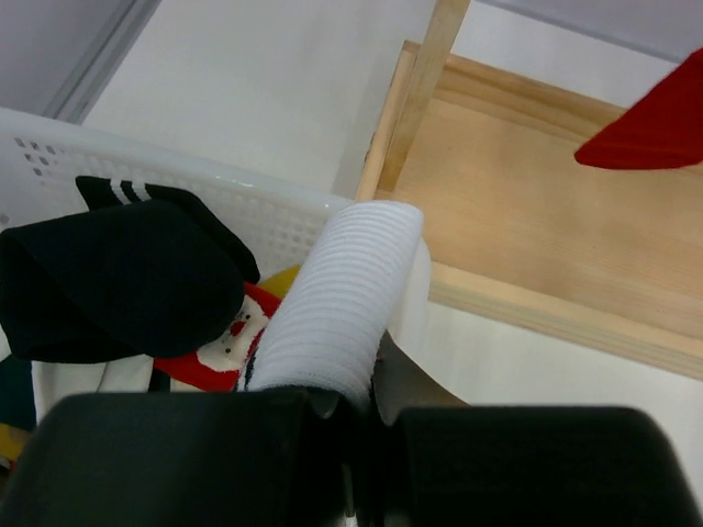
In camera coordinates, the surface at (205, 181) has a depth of 28.7 cm.
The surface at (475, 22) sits 51.2 cm from the camera.
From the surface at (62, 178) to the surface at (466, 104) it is 37.5 cm.
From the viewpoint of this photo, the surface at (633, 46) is 53.7 cm away.
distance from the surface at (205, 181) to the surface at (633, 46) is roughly 56.1 cm
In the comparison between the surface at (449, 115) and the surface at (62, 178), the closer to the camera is the surface at (62, 178).
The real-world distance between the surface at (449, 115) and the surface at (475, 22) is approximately 15.6 cm.
